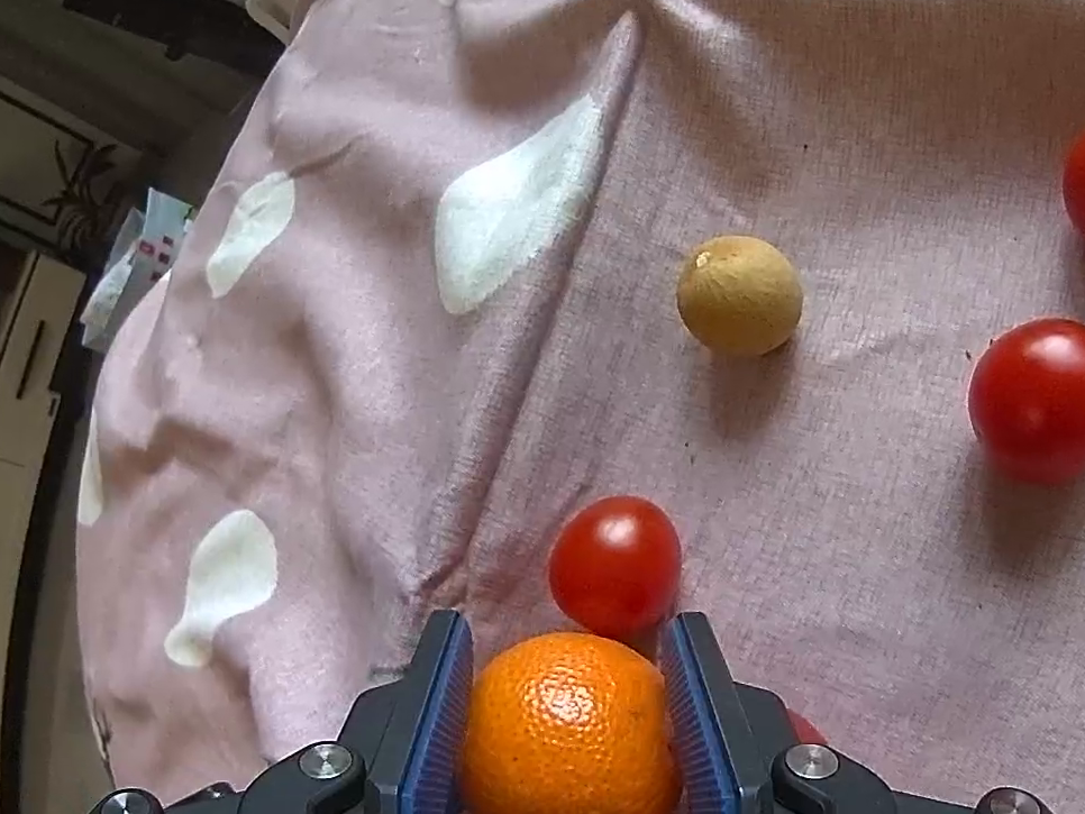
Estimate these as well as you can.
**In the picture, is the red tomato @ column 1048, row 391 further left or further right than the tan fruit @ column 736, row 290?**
right

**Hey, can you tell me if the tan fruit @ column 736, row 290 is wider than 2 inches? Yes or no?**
no

